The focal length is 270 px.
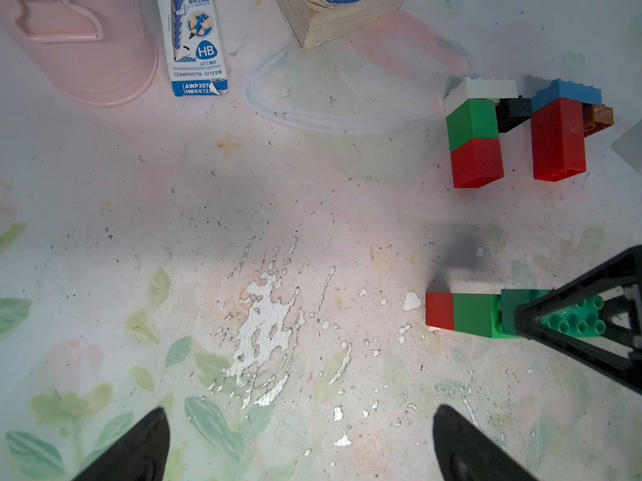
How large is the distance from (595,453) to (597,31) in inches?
19.87

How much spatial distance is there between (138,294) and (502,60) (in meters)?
0.467

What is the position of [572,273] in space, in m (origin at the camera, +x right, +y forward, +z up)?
(0.299, 0.346, -0.039)

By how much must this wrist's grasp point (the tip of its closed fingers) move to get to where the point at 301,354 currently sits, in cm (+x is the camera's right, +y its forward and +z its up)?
(-1.2, 15.1, -4.3)

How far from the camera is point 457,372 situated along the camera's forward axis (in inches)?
11.25

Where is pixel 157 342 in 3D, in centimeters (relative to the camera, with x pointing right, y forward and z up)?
(-13.7, 21.1, -8.0)

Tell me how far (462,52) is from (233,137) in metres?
0.287

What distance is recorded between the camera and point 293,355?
24.1 cm

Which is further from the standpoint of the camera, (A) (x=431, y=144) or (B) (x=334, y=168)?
(A) (x=431, y=144)

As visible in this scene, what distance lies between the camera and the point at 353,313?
0.860 ft

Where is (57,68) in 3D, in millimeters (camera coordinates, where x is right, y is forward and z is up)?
(-188, 186, 115)

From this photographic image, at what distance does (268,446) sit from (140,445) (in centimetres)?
19.4

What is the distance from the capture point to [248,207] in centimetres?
24.8

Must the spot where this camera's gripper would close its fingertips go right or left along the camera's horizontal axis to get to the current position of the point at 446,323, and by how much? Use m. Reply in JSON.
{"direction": "right", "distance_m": 0.122}

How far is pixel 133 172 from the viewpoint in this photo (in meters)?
0.224

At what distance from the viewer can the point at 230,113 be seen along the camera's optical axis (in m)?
0.255

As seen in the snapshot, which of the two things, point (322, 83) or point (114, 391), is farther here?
point (322, 83)

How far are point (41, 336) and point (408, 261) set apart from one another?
12.80 inches

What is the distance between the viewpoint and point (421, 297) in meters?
0.285

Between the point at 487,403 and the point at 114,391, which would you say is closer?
the point at 114,391

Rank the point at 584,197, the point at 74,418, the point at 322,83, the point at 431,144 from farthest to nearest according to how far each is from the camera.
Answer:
the point at 584,197 > the point at 431,144 > the point at 322,83 > the point at 74,418

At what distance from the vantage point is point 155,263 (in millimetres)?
219

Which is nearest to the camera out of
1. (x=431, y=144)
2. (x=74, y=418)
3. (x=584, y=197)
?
(x=74, y=418)

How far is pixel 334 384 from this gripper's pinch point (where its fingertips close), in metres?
0.172

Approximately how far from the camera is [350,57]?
0.299m

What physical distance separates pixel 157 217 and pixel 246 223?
0.076 metres

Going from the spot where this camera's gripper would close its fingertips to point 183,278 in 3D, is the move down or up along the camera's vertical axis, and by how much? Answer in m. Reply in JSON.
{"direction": "up", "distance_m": 0.025}
